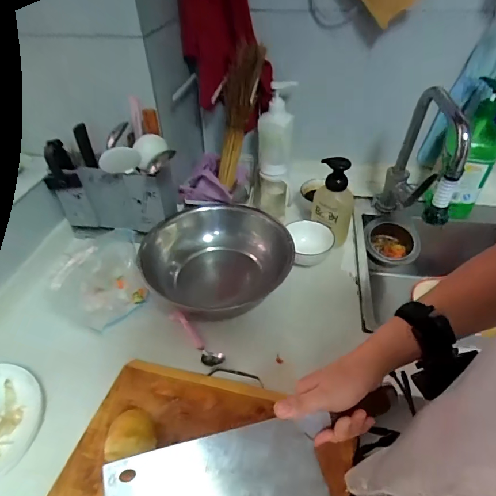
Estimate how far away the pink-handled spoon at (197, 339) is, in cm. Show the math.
Edges: (172, 314), (221, 363)
Real size across the view ≈ 12.0 cm
Size in pixels = √((221 - 172)² + (363 - 314)²) = 69 px
Focal length ≈ 360 px
Distance from the camera = focal length × real size / size in pixels = 360 × 12.0 / 69 = 62.6 cm
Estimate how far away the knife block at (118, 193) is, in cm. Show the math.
Edges: (43, 180), (173, 180)
Real size across the view ≈ 27.3 cm
Size in pixels = 173 - 43 = 130 px
Distance from the camera = focal length × real size / size in pixels = 360 × 27.3 / 130 = 75.6 cm
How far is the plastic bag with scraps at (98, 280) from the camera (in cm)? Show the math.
Edges: (99, 235), (99, 332)
Real size across the view ≈ 17.2 cm
Size in pixels = 332 - 235 = 97 px
Distance from the camera = focal length × real size / size in pixels = 360 × 17.2 / 97 = 63.8 cm
